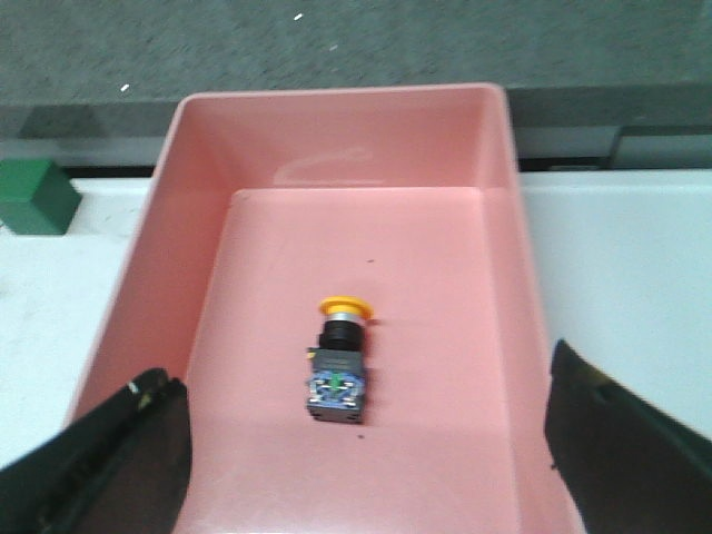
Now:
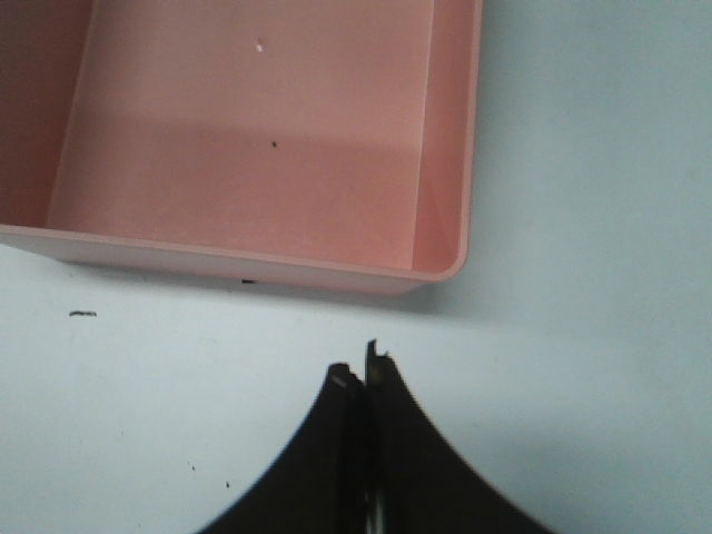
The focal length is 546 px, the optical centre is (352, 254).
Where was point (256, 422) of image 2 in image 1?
out of view
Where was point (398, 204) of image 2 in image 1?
[494, 495]
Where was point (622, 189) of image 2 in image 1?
out of view
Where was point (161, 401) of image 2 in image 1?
out of view
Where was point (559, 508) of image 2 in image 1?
out of view
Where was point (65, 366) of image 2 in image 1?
out of view
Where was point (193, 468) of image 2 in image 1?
out of view
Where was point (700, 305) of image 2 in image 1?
out of view
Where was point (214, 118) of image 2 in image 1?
[303, 414]
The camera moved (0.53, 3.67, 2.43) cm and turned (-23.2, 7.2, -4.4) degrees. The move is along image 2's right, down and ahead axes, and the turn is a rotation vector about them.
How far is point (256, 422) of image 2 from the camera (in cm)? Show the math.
Same point in image 1: out of view, so can't triangulate
Estimated depth ≈ 31.1 cm
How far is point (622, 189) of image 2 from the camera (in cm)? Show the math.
Same point in image 1: out of view, so can't triangulate
Estimated depth ≈ 35.3 cm
